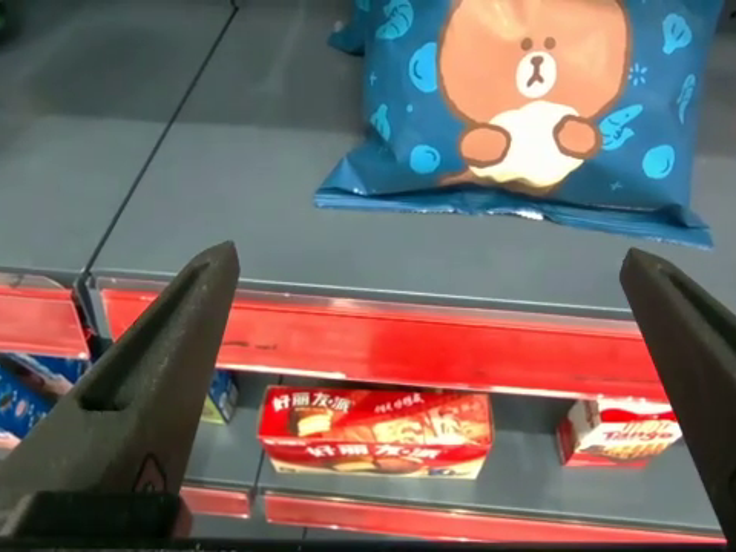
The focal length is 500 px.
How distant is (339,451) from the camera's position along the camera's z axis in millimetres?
542

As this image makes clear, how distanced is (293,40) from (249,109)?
0.294 feet

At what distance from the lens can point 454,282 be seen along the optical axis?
25.1cm

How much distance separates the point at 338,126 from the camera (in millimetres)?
332

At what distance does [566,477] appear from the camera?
0.592 meters

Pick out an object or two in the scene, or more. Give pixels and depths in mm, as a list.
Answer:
- blue bag (525,106): 223 mm

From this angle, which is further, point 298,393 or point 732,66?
point 298,393

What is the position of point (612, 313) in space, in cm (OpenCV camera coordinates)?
(11.9, 1.8, 23.7)

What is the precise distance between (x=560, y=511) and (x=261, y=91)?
0.549m

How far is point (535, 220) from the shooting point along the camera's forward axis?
0.905 ft

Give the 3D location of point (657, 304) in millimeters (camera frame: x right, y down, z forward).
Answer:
(62, 6, 103)

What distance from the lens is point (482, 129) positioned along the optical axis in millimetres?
230

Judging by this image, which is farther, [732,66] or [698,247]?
[732,66]

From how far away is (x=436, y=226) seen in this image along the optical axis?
0.275 m

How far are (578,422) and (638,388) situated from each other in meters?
0.340

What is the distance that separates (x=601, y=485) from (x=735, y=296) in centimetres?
43.4

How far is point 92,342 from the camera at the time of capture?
0.283 meters

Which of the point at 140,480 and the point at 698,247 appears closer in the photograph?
the point at 140,480
